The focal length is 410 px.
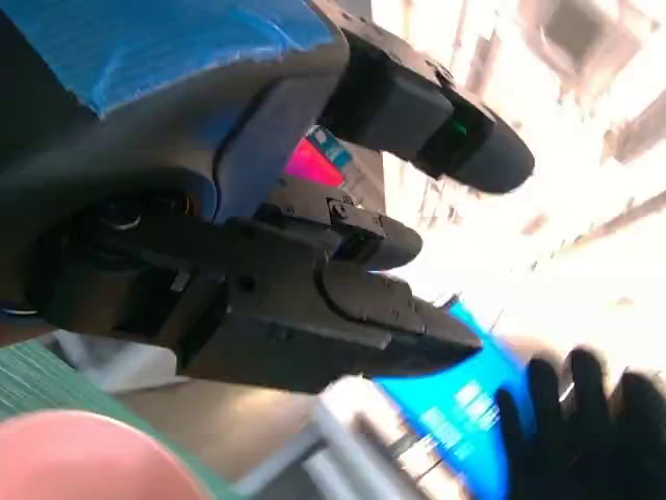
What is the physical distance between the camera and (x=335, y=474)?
927 millimetres

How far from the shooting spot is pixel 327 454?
0.957 m

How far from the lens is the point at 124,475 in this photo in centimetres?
28.1

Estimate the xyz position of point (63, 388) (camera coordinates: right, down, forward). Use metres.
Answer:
(-0.257, 0.130, 0.388)

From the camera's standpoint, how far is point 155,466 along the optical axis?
28.8 centimetres

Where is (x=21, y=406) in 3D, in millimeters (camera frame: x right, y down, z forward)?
(-256, 127, 334)

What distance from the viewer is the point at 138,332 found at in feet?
0.224

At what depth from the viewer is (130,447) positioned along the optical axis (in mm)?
279

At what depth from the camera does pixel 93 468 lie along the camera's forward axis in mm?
268

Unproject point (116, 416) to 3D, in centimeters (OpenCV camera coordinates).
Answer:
(-22.6, 17.1, 42.4)

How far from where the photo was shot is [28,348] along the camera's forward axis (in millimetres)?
383

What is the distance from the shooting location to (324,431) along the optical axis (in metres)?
0.967
